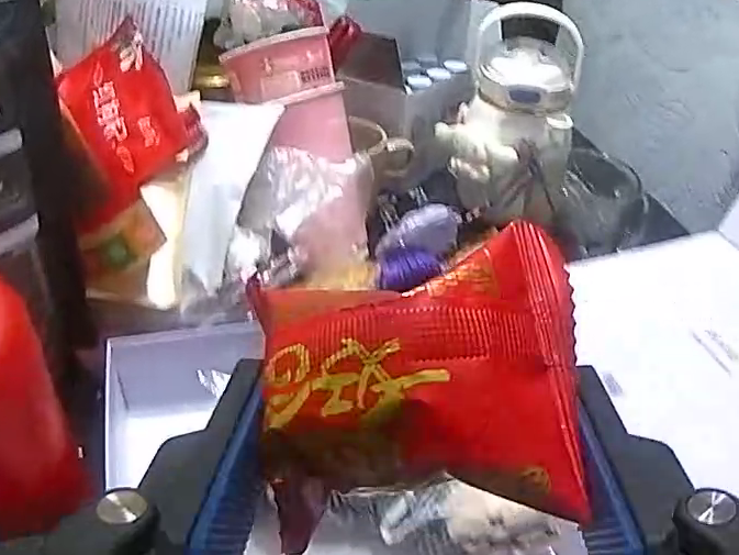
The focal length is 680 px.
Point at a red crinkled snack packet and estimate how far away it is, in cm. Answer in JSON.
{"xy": [423, 376], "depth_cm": 9.4}
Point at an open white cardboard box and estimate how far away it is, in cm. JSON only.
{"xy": [148, 376], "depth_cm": 37.8}
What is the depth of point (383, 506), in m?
0.296
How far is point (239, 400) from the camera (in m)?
0.101
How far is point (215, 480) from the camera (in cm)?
8.5
